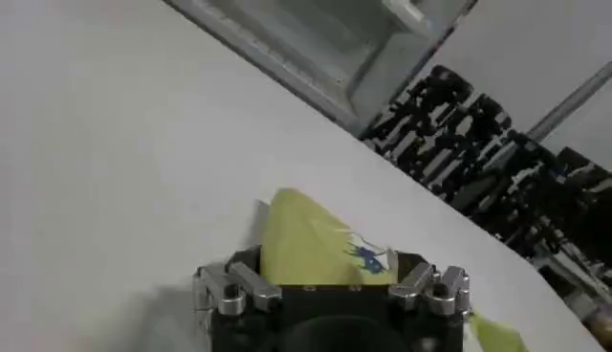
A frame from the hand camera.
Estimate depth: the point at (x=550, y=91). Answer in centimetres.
167.1 centimetres.
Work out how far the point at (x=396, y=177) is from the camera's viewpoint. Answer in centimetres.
53.8 centimetres.
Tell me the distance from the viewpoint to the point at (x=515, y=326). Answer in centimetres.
38.6 centimetres.
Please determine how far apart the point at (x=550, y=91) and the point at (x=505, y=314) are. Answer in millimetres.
1770 millimetres.
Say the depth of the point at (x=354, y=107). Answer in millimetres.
1070 millimetres.
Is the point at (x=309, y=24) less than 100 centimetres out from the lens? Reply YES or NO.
NO.
